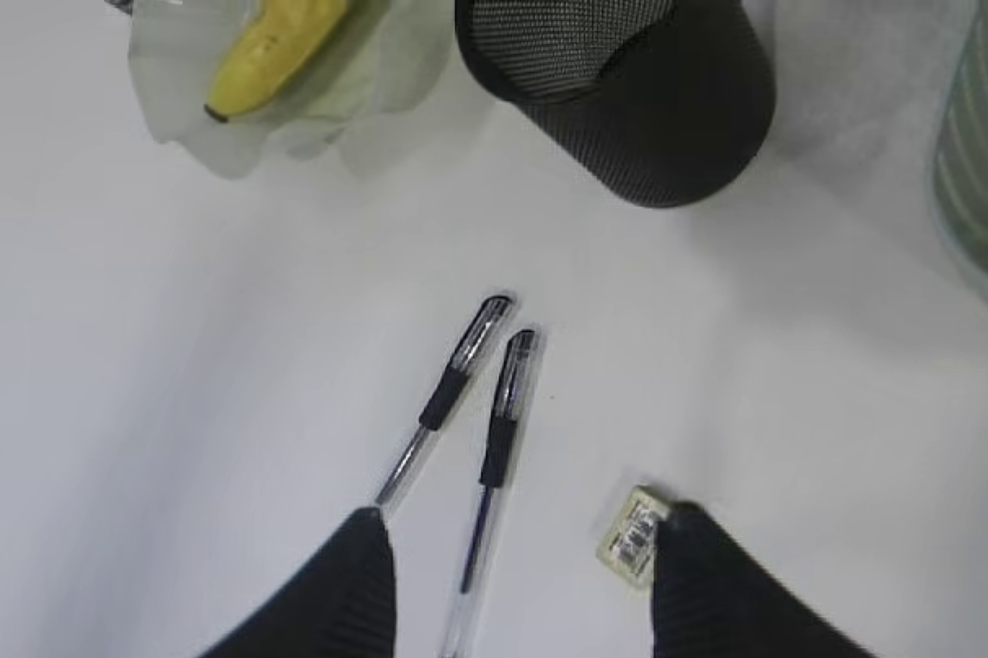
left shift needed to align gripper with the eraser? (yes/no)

No.

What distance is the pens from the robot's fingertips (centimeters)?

22.0

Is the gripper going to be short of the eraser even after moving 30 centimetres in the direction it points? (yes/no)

No.

